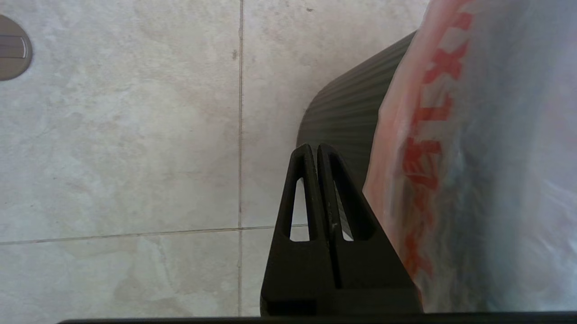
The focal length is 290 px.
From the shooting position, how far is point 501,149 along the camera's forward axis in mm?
69

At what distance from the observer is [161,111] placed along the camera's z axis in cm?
30.6

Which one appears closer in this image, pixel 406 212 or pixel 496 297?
pixel 496 297

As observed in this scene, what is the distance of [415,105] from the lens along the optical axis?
0.290 ft

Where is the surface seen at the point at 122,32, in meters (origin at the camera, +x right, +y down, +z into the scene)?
(-0.164, -0.132, 0.289)

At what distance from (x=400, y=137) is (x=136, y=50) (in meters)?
0.295

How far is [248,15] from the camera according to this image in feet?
1.047

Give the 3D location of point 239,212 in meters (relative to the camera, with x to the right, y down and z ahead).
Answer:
(-0.057, 0.054, 0.339)

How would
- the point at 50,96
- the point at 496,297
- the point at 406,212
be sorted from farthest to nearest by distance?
the point at 50,96, the point at 406,212, the point at 496,297

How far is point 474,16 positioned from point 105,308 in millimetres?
391

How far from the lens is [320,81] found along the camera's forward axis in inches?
13.70

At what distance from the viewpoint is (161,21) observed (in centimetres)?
29.8

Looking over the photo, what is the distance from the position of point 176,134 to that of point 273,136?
10.6 cm

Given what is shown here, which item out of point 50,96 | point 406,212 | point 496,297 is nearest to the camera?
point 496,297

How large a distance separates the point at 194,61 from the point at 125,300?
0.880ft

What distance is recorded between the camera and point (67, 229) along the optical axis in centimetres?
29.5

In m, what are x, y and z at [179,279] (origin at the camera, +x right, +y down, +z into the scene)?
(-0.123, 0.129, 0.329)

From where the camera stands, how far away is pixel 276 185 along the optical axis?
34.8cm

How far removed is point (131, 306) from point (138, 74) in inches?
9.79

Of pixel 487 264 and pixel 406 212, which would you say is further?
pixel 406 212

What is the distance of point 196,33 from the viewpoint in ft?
1.008

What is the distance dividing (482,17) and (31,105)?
35.3 centimetres

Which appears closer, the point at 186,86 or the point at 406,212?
the point at 406,212
